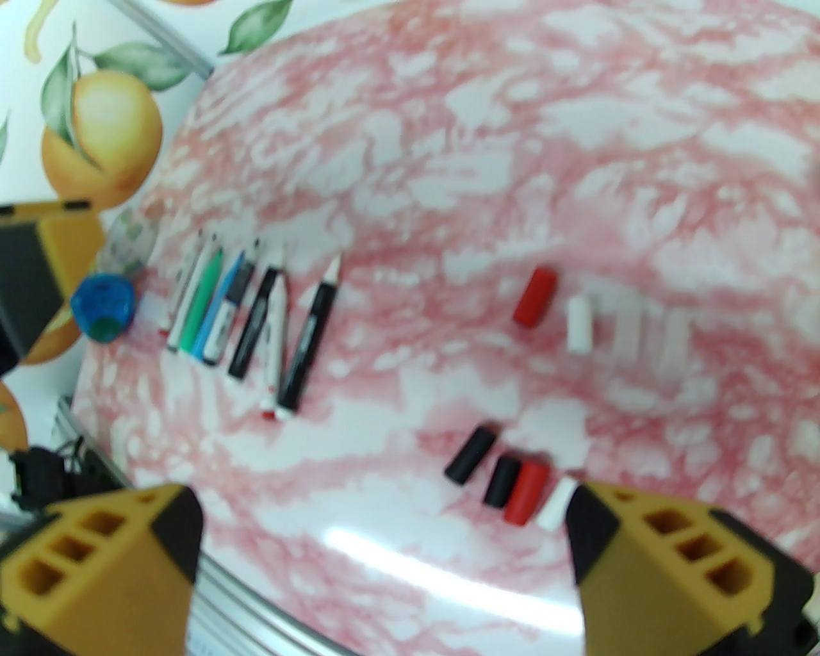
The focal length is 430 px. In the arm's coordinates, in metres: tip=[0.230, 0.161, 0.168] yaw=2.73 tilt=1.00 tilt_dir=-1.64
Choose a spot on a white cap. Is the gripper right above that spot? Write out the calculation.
White cap: pixel (578, 323)
Going straight down, the gripper lands at: (518, 500)
Offset right in the image ≈ 0.045 m
Offset up in the image ≈ 0.096 m
Image right, in the arm's axes = (cos(yaw), sin(yaw)) = (cos(2.73), sin(2.73)) = (-0.916, 0.400)
Image up, in the arm's axes = (-sin(yaw), cos(yaw)) = (-0.400, -0.916)
Move = offset right * image right + offset up * image up = 0.045 * (-0.916, 0.400) + 0.096 * (-0.400, -0.916) = (-0.080, -0.070) m
New position = tip + move = (0.230, 0.161) + (-0.080, -0.070) = (0.150, 0.091) m
Length of the move = sqrt((-0.080)^2 + (-0.070)^2) = 0.106 m
Lined up (within 0.02 m)? 0.106 >= 0.02, so no
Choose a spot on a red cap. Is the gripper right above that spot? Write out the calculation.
Red cap: pixel (534, 296)
Going straight down, the gripper lands at: (518, 500)
Offset right in the image ≈ 0.021 m
Offset up in the image ≈ 0.119 m
Image right, in the arm's axes = (cos(yaw), sin(yaw)) = (cos(2.73), sin(2.73)) = (-0.916, 0.400)
Image up, in the arm's axes = (-sin(yaw), cos(yaw)) = (-0.400, -0.916)
Move = offset right * image right + offset up * image up = 0.021 * (-0.916, 0.400) + 0.119 * (-0.400, -0.916) = (-0.067, -0.101) m
New position = tip + move = (0.230, 0.161) + (-0.067, -0.101) = (0.163, 0.060) m
Length of the move = sqrt((-0.067)^2 + (-0.101)^2) = 0.121 m
Lined up (within 0.02 m)? 0.121 >= 0.02, so no
